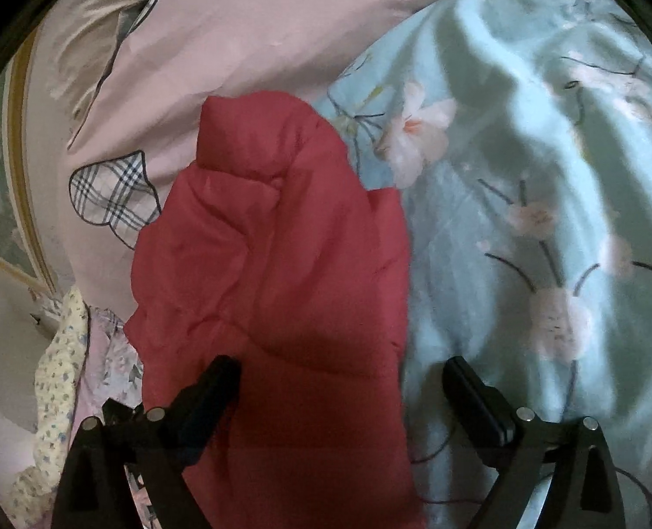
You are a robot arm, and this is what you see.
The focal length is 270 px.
Query: I'm trying to figure out how much farther back the surface at (371, 180) is than the surface at (557, 273). Any idea?
Result: approx. 10.5 cm
Query: How far is the light blue floral sheet seen at (527, 202) from me, looking through this camera?
Result: approx. 8.8 cm
Query: Which is at less depth: the surface at (511, 398) or the surface at (444, 410)?
Result: the surface at (511, 398)
Query: Looking at this photo, would you say the surface at (525, 386) is nearer to the camera than the surface at (355, 109)? Reply YES or NO.
Result: YES
Query: how far apart the surface at (355, 109) and the light blue floral sheet seen at (527, 202)
Result: approx. 15.4 cm
Query: At what distance from the camera does the surface at (271, 133) appear?
Result: approx. 13.2 cm
